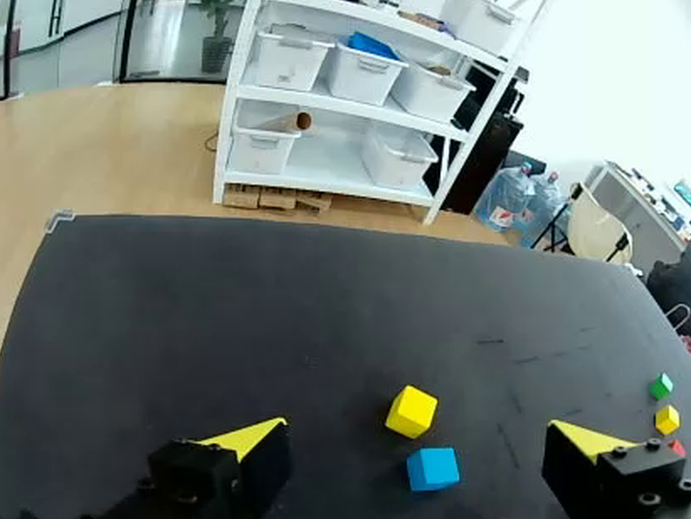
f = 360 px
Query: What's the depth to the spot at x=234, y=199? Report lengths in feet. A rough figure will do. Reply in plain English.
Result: 5 feet, roughly.
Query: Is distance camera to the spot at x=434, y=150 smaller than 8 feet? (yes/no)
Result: yes
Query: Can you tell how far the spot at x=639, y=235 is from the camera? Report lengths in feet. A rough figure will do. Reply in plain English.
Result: Its depth is about 7 feet.
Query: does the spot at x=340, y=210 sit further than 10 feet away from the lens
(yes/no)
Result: no
